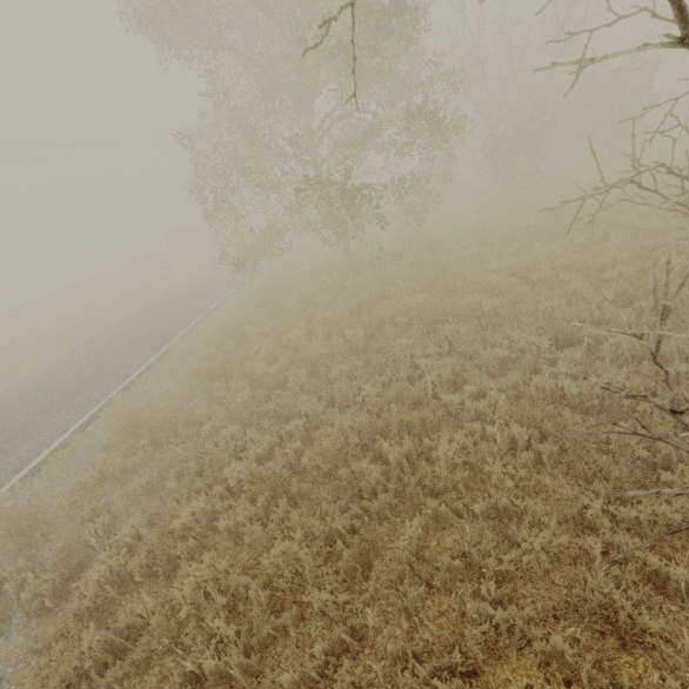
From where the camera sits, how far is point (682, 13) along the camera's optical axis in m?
1.30

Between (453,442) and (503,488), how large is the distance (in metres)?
1.05

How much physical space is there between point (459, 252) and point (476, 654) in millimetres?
12231

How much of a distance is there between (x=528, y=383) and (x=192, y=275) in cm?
2624

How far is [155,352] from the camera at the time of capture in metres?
13.1

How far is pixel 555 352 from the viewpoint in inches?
254

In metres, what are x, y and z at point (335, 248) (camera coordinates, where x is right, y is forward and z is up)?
(-0.48, 20.23, 5.09)

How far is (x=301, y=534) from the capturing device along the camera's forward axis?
4.44 m

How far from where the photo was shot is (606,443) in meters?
4.95

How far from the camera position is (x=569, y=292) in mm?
8129

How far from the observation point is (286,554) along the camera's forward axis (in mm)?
4310

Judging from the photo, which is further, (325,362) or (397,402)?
(325,362)

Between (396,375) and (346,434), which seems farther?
(396,375)

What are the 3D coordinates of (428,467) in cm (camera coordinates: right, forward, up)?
(114, 510, -168)

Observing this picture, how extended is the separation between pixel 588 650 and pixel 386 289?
9.56m

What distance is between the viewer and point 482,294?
29.6 feet

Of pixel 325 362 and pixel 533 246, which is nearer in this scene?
pixel 325 362

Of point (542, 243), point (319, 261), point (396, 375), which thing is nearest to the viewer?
point (396, 375)

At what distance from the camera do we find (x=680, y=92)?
3268cm

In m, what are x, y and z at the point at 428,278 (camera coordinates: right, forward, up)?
(2.66, 12.06, 2.10)

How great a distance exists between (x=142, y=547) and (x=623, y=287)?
9569 mm

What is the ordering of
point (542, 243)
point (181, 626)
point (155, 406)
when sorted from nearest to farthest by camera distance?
point (181, 626) < point (155, 406) < point (542, 243)

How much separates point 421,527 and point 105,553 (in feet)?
14.6
